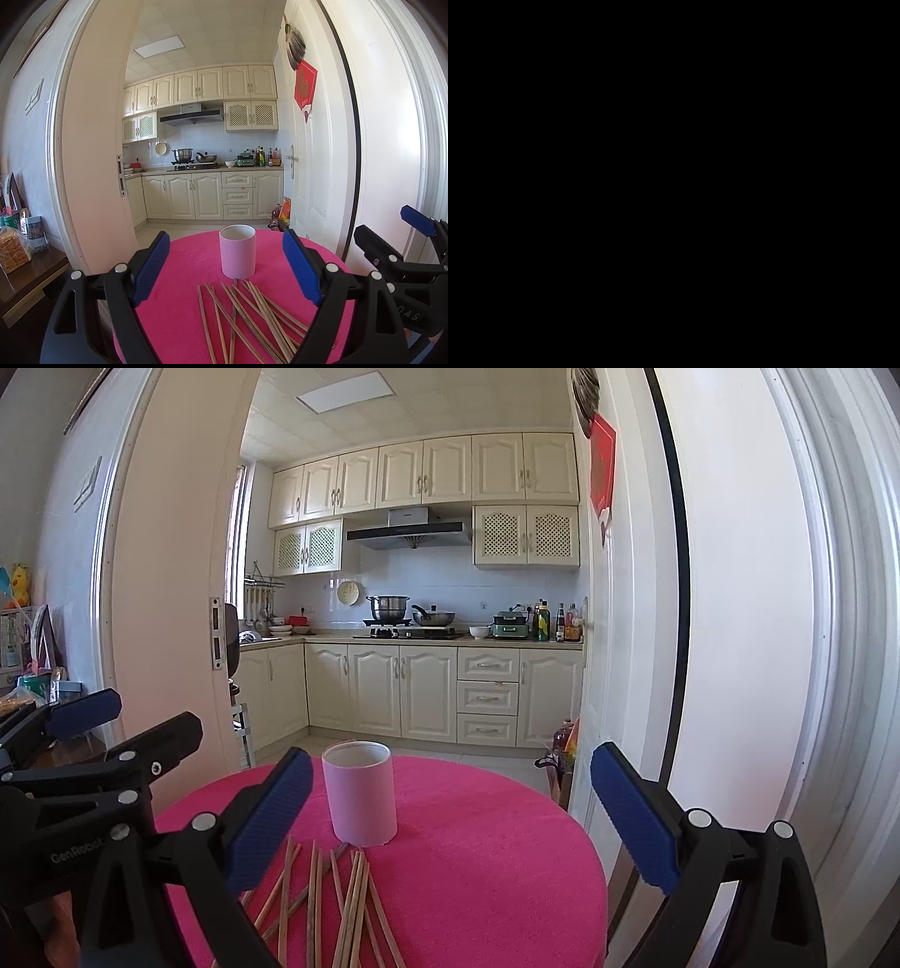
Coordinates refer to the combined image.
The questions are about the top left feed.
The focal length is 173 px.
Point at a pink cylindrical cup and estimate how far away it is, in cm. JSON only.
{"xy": [238, 252], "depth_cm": 33.7}
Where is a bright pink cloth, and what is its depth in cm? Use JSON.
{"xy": [184, 308], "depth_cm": 26.2}
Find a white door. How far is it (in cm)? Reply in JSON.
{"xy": [308, 167], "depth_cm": 89.2}
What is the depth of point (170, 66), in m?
1.921
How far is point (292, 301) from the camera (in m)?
0.260
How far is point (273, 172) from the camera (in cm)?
217.5
